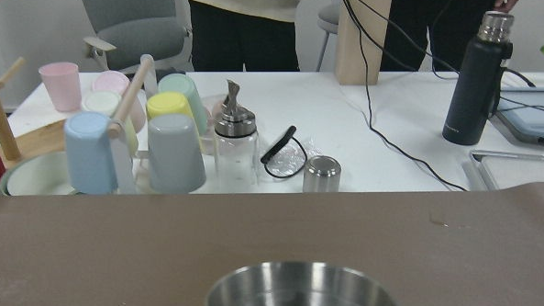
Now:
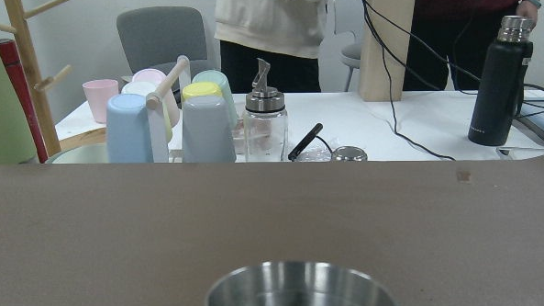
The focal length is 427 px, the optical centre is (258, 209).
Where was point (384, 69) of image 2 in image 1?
[361, 53]
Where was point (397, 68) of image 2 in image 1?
[374, 51]
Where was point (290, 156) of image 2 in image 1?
[262, 160]
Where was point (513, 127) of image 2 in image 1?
[488, 122]
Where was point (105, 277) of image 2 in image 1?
out of view
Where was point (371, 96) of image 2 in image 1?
[346, 79]
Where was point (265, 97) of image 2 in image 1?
[235, 121]
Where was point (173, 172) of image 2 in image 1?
[140, 205]
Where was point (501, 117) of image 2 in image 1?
[476, 118]
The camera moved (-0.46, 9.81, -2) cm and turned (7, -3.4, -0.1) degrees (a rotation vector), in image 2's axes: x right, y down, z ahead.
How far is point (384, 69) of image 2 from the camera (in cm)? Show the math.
Same point in image 1: (361, 53)
Lens distortion: small
Without the rotation = (361, 53) rotated by (-7, 3.4, 0.1) degrees = (384, 108)
Disparity in y = 108 − 69 = 39 px
Pixels from centre = 108 − 209 = -101 px
Depth = (focal length × move down − pixels from centre × move ahead) ÷ disparity = (427 × 9.81 − (-101) × (-2)) ÷ 39 = (4188.87 − 202) ÷ 39 = 3986.87 ÷ 39 = 102.2 cm
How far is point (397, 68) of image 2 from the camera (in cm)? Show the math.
Same point in image 1: (374, 51)
Lens distortion: small
Without the rotation = (374, 51) rotated by (-7, 3.4, 0.1) degrees = (397, 106)
Disparity in y = 106 − 68 = 38 px
Pixels from centre = 106 − 209 = -103 px
Depth = (focal length × move down − pixels from centre × move ahead) ÷ disparity = (427 × 9.81 − (-103) × (-2)) ÷ 38 = (4188.87 − 206) ÷ 38 = 3982.87 ÷ 38 = 104.8 cm
